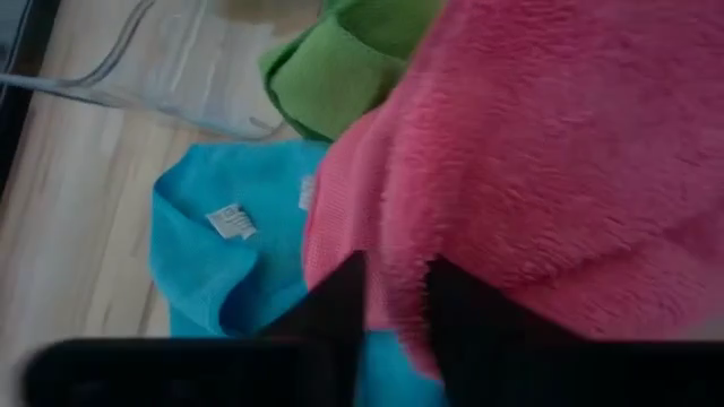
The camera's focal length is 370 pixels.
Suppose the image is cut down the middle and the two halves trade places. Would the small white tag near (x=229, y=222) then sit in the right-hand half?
yes
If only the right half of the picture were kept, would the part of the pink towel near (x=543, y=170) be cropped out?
no
